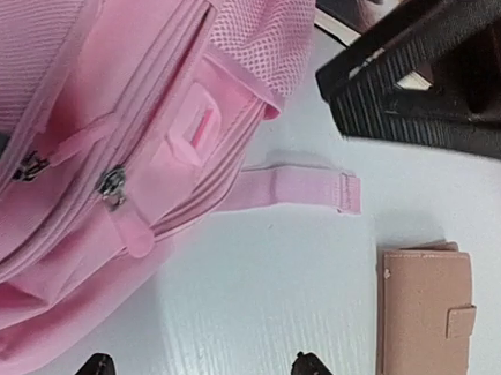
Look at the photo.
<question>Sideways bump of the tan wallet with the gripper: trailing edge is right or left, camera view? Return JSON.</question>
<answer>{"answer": "left"}</answer>
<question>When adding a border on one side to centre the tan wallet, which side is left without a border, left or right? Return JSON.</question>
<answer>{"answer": "left"}</answer>
